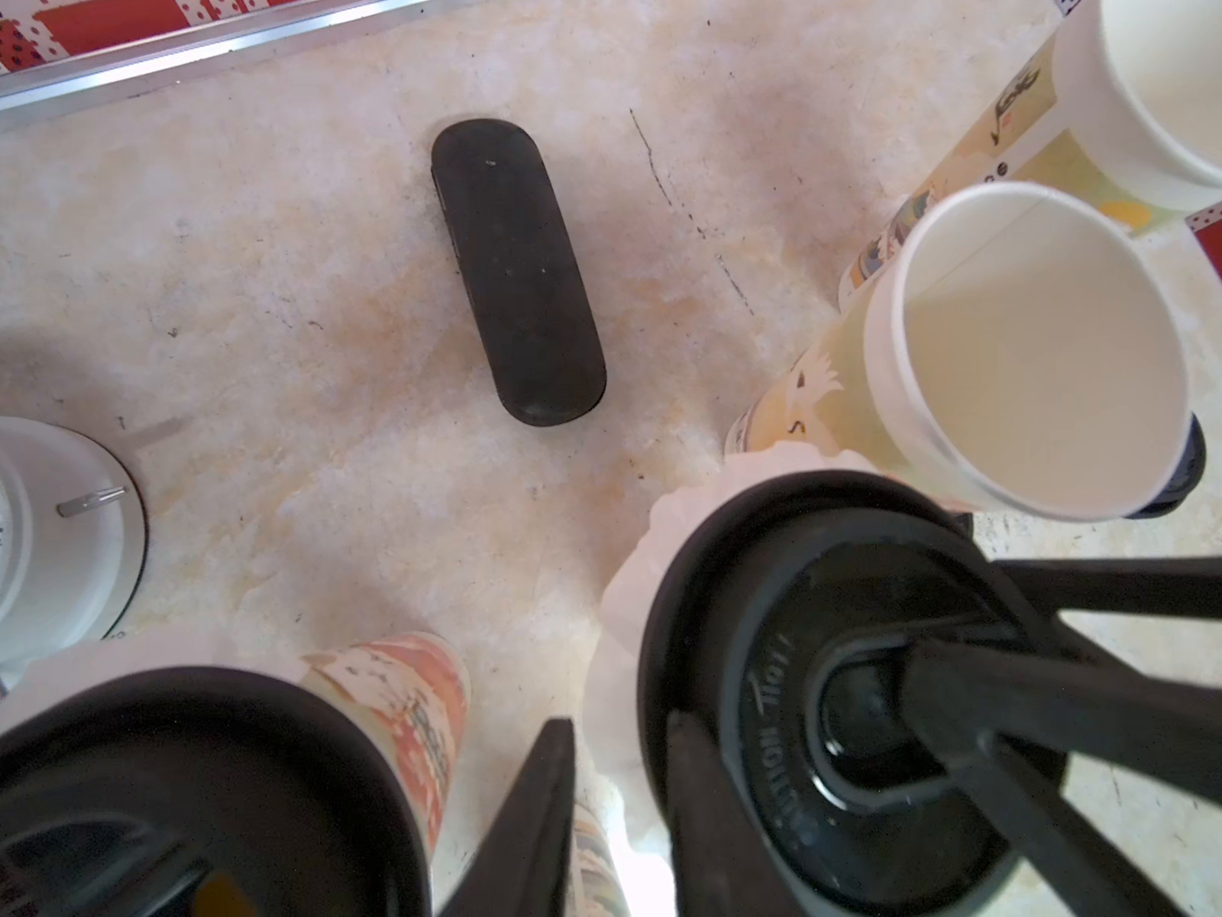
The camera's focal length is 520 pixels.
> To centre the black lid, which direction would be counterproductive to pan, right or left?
left
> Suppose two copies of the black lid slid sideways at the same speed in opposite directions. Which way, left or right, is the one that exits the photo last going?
left
